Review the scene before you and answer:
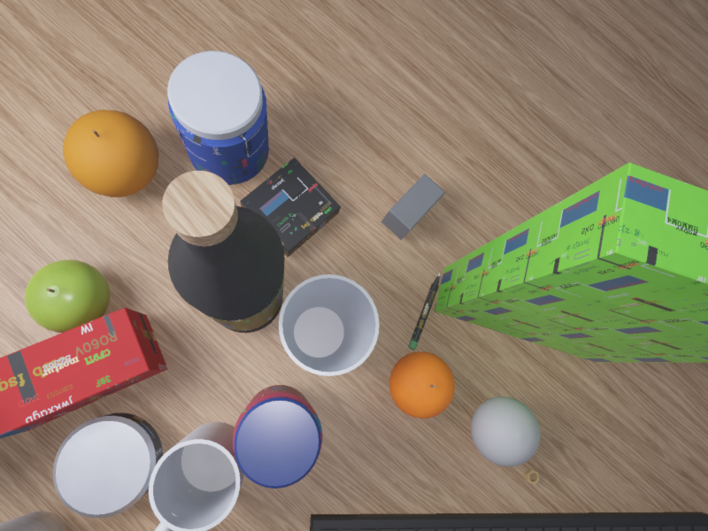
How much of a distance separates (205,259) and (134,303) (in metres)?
0.276

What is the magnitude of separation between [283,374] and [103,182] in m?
0.253

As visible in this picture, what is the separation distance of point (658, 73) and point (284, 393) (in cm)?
65.1

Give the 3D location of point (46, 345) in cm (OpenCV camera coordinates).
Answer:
(-25.7, 6.7, 39.3)

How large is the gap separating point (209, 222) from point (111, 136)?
295 mm

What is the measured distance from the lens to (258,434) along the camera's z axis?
0.332m

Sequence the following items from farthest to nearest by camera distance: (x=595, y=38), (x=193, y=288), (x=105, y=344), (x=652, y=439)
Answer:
1. (x=595, y=38)
2. (x=652, y=439)
3. (x=105, y=344)
4. (x=193, y=288)

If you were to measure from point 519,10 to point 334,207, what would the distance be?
385mm

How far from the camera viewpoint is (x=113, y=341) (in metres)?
0.401

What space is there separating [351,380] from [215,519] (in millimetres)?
187

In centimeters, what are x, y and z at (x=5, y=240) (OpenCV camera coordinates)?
(-34.8, -2.5, 46.9)

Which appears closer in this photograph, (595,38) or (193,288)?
(193,288)

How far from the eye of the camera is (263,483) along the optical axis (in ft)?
1.072

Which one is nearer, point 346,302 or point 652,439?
point 346,302

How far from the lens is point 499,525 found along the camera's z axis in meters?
0.474

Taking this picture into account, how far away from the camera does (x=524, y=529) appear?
474mm

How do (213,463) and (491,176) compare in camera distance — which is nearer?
(213,463)

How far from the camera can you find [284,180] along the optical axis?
0.500 meters

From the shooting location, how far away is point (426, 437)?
49.4 cm

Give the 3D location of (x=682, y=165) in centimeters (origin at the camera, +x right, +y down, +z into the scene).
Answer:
(42.9, -13.0, 61.4)

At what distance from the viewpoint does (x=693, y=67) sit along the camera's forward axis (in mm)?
649

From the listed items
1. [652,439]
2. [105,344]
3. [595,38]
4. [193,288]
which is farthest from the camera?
[595,38]

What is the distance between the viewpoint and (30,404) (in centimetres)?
38.2
